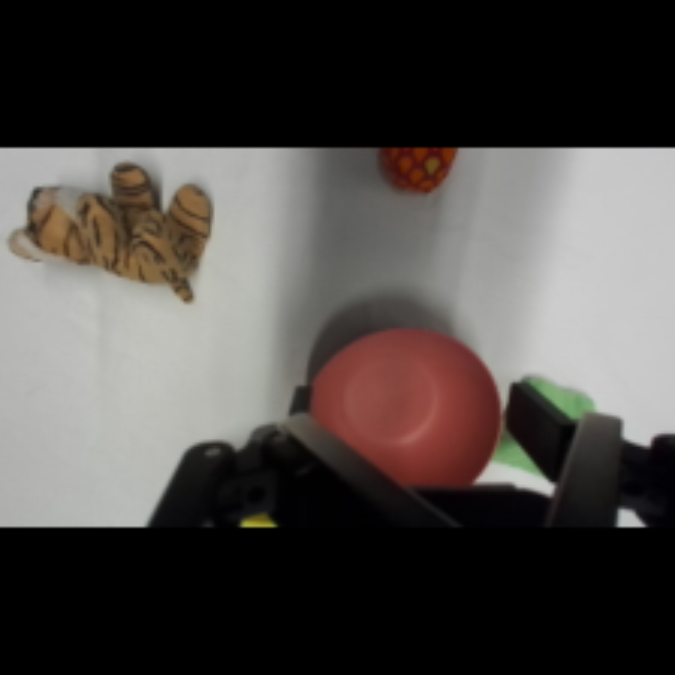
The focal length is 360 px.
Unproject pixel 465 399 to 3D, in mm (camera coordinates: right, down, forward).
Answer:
(121, 55, 347)

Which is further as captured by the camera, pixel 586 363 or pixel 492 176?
pixel 586 363

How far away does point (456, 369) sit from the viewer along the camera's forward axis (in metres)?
0.338

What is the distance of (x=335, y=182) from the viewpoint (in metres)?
0.325

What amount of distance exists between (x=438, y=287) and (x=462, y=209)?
0.074m

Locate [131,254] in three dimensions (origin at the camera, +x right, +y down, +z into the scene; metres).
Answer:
(-0.155, -0.065, 0.272)

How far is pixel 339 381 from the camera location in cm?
35.4

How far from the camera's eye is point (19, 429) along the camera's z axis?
356 millimetres

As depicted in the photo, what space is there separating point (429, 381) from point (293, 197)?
0.216 meters

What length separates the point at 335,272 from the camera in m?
0.342

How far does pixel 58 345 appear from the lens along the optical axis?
34.1 cm

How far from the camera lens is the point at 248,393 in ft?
1.191

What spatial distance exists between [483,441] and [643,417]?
0.678 ft

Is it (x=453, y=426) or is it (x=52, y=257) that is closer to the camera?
(x=52, y=257)

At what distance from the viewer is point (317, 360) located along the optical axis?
36.0 cm

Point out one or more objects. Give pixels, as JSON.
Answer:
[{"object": "black linkage", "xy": [302, 474]}]

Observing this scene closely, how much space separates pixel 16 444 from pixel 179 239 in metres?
0.269
